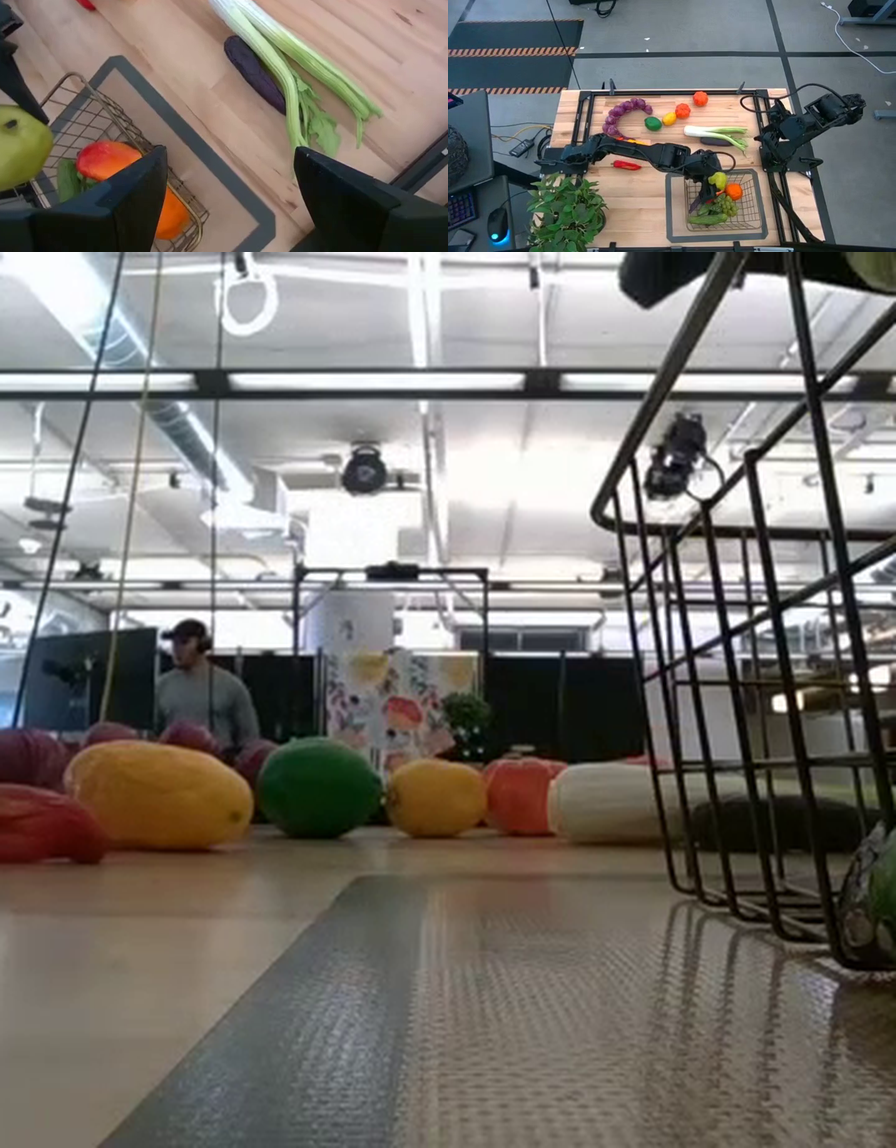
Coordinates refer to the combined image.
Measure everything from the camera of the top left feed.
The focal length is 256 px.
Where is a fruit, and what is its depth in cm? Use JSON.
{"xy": [1, 146], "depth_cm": 20.7}
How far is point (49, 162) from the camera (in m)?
0.489
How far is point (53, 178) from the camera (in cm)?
48.1
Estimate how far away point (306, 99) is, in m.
0.359
